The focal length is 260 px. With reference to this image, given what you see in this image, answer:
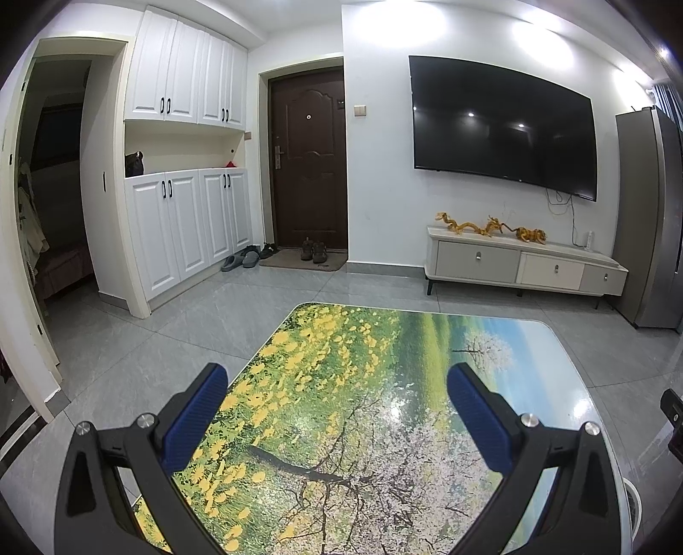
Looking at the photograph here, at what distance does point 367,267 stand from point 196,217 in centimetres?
144.4

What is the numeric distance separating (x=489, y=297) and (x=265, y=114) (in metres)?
2.71

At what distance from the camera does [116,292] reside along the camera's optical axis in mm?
1479

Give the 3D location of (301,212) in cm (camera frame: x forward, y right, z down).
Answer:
(266.9, -37.9, -79.4)

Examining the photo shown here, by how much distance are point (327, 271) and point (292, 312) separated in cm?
159.4

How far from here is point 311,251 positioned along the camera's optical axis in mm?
2430

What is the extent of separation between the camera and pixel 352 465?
0.787ft

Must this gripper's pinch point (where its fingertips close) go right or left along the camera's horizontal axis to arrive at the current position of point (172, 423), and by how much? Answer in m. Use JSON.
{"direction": "left", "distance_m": 0.051}

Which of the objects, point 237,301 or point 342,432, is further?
point 237,301

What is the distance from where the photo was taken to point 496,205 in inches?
61.48

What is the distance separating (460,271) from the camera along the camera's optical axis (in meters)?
1.56

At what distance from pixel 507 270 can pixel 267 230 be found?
7.551ft

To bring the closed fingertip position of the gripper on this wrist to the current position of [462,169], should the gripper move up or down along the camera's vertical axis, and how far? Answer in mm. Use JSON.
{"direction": "up", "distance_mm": 835}

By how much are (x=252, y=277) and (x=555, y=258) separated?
7.633ft

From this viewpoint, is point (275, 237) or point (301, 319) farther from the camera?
point (275, 237)

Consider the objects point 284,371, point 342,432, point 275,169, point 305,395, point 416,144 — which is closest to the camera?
point 342,432

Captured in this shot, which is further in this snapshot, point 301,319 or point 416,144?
point 416,144

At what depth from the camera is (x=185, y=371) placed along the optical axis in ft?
3.40

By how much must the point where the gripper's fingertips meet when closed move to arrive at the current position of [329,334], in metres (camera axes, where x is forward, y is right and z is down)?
(0.353, -0.015, 0.053)

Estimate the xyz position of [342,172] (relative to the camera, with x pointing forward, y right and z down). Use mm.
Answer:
(2382, 48, -1119)

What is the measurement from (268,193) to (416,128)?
169.5 centimetres

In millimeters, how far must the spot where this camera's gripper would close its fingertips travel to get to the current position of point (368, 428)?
211

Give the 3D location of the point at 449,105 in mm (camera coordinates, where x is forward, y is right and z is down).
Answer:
(1336, 754, -1233)

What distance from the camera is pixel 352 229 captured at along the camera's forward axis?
1986 mm

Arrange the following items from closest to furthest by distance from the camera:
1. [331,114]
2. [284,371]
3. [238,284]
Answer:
[284,371] < [238,284] < [331,114]

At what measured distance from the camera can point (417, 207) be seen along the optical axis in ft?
5.76

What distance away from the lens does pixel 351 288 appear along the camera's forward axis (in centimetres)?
183.3
